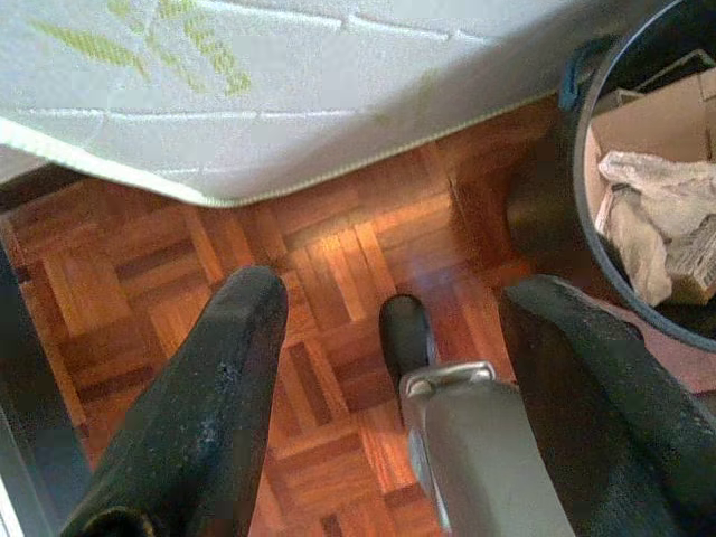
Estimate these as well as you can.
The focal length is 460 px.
the spot at pixel (x=147, y=278) depth (from camera):
665 mm
the parquet floor at pixel (x=336, y=257) camera range:
652 mm
the spot at pixel (x=67, y=196)–the parquet floor at pixel (x=336, y=257) distance:
410 mm
deeper of the spot at pixel (x=584, y=338) and the spot at pixel (x=67, y=196):
the spot at pixel (x=67, y=196)
the spot at pixel (x=354, y=312) distance from viewpoint:
654 mm
